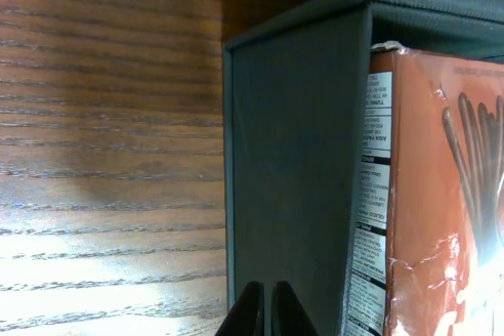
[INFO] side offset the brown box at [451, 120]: 4 centimeters right
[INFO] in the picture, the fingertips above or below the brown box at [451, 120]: below
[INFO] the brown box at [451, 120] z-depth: 8 centimeters
